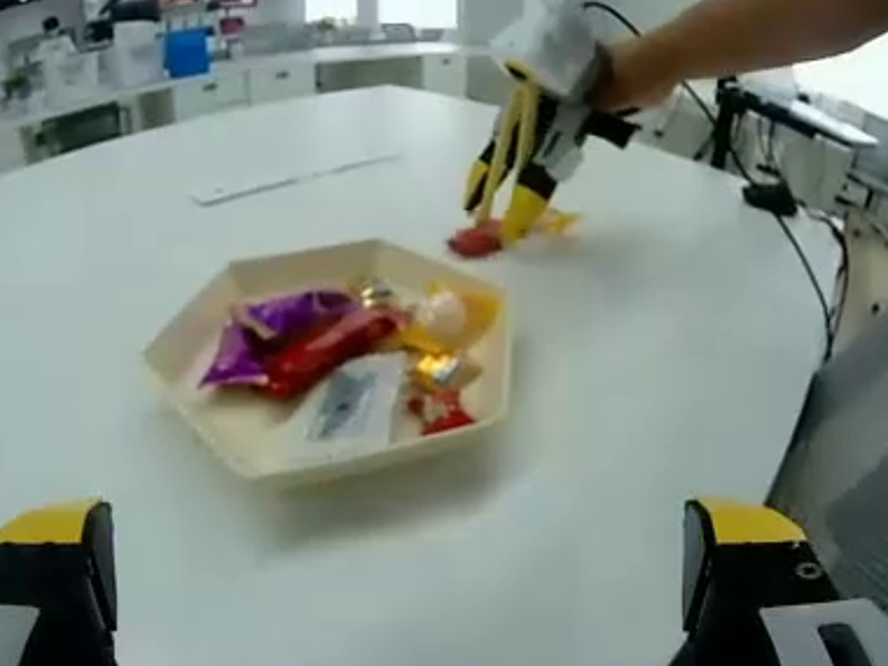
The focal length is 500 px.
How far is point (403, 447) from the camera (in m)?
0.206
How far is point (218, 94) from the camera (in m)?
2.217
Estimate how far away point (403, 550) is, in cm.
18.9
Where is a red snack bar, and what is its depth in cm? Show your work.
Position in the image: (358, 333)
Endpoints: (261, 390), (388, 311)
Size in pixels = √((388 - 261)² + (390 - 311)²) = 150 px
True size ≈ 8.5 cm
Depth = focal length × true size / size in pixels = 500 × 8.5 / 150 = 28.3 cm
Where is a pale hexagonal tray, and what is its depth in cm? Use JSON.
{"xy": [237, 424], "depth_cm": 24.3}
